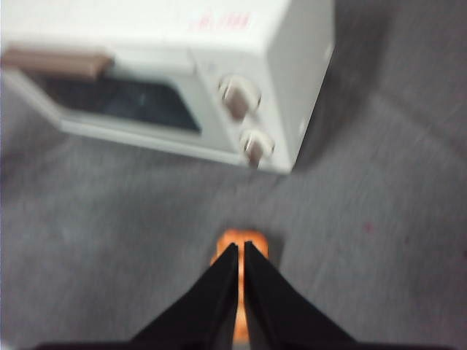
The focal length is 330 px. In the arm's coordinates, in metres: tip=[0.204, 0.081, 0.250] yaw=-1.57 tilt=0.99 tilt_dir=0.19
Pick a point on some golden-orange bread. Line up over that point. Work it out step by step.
Golden-orange bread: at (232, 236)
Spot straight below the gripper: (306, 339)
Offset right in the picture ≈ -0.062 m
Offset up in the picture ≈ 0.094 m
Picture right, in the arm's axes = (cos(yaw), sin(yaw)) = (cos(-1.57), sin(-1.57)) = (0.001, -1.000)
Picture up, in the arm's axes = (-sin(yaw), cos(yaw)) = (1.000, 0.001)
Move = offset right * picture right + offset up * picture up = -0.062 * (0.001, -1.000) + 0.094 * (1.000, 0.001) = (0.094, 0.062) m
Target = tip + move = (0.204, 0.081) + (0.094, 0.062) = (0.298, 0.143) m
Length of the move = sqrt(0.094^2 + 0.062^2) = 0.113 m
Lined up to begin with (within 0.02 m)? 0.113 >= 0.02, so no
